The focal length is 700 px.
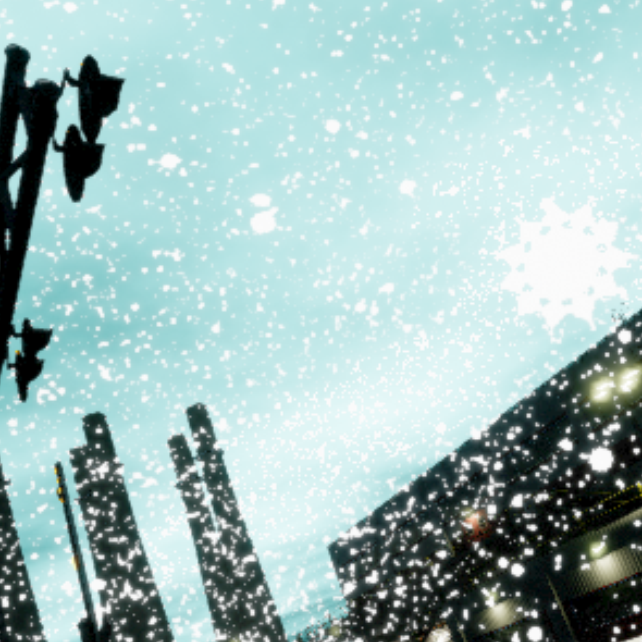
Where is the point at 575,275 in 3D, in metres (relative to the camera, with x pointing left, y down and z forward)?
(-0.30, -0.05, 0.78)

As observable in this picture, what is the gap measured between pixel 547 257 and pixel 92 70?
671 cm

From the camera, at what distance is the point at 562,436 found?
132 ft

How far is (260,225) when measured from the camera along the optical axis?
315 centimetres

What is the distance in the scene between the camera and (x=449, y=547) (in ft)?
161

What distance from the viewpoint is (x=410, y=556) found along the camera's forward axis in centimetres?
5339

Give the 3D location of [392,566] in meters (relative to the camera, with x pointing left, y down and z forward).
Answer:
(-6.01, 20.48, 55.24)

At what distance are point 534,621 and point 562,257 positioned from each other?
3630cm

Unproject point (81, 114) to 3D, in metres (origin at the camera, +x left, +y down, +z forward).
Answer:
(2.05, -1.78, 7.23)

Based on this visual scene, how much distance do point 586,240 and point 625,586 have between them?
31.9 metres

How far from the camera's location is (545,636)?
1237 inches

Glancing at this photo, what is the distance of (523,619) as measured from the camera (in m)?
32.5

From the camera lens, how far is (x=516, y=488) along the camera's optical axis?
143ft

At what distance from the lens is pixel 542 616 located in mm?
31535

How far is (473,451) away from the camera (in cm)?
4706
